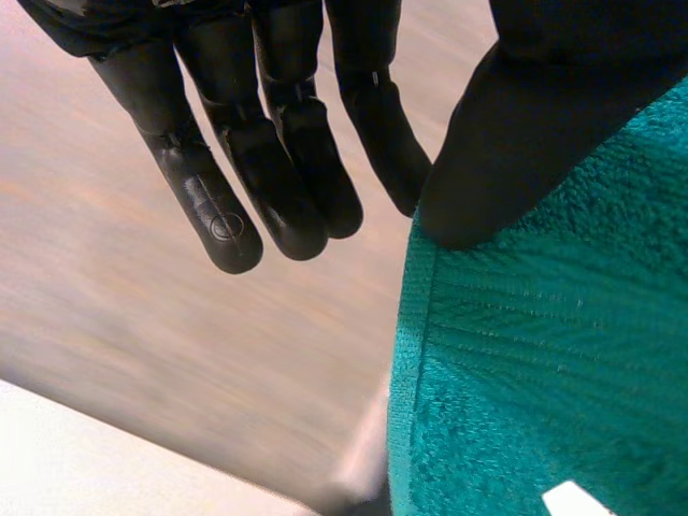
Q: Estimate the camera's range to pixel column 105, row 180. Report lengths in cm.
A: Its depth is about 53.3 cm.
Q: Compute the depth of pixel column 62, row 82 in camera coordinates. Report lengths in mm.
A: Close to 509 mm.
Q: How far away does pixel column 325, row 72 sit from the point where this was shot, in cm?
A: Roughly 57.7 cm.
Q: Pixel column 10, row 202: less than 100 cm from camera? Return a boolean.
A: true
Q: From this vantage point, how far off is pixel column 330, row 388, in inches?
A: 25.1 in or so.
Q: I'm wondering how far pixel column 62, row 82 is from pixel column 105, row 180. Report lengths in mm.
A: Around 124 mm, point to point.
